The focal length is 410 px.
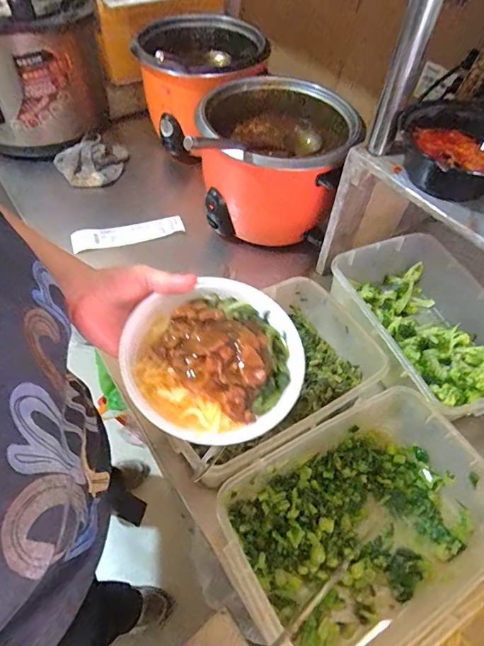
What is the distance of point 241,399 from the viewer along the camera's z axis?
1.159 ft

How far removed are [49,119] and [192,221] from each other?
371 mm

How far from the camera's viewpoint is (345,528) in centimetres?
50.8

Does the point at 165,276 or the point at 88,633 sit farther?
the point at 88,633

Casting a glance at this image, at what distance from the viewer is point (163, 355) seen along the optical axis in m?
0.361

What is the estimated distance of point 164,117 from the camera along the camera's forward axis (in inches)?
34.55

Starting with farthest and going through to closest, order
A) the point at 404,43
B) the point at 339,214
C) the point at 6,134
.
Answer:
1. the point at 6,134
2. the point at 339,214
3. the point at 404,43

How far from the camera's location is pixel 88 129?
0.926 metres

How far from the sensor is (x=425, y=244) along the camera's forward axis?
0.702 m

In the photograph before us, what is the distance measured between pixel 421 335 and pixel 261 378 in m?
0.424

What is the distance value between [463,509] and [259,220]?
1.811 feet

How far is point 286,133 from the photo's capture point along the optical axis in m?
0.802

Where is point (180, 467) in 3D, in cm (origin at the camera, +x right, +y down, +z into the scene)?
(-8.2, 19.2, 54.4)

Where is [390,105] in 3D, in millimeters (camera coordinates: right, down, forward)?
(201, -296, 557)

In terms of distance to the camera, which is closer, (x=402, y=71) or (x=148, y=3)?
(x=402, y=71)

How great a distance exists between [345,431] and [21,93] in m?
0.865

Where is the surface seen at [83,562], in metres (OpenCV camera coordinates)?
(-0.153, 0.231, 0.395)

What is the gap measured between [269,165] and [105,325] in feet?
1.283

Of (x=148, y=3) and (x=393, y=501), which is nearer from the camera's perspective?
(x=393, y=501)

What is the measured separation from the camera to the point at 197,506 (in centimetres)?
51.4

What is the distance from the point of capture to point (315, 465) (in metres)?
0.541

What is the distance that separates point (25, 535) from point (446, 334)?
0.641 metres

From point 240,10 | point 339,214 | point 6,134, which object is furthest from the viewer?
point 240,10
